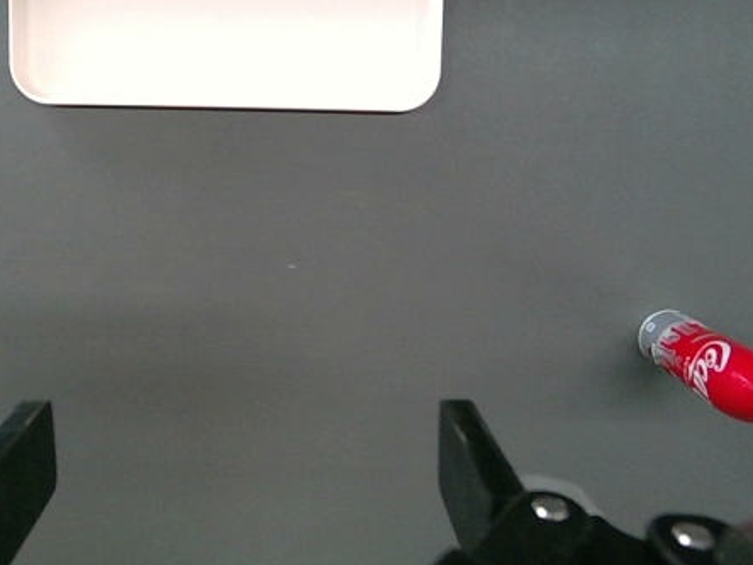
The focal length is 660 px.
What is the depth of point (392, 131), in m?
0.58
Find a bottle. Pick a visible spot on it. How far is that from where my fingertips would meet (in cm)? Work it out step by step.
Where the fingertips would meet: at (239, 412), depth ≈ 15.5 cm
Bottle: at (735, 377), depth ≈ 46.5 cm
Ahead = object depth - fingertip depth = 46.5 - 15.5 = 31.0 cm
Right of the fingertips ≈ 33.6 cm
Down from the fingertips ≈ 8.3 cm
Straight-line distance = √(ahead² + right² + down²) = √(31.0² + 33.6² + 8.3²) = 46.5 cm
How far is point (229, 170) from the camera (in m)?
0.58
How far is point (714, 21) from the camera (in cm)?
55.8
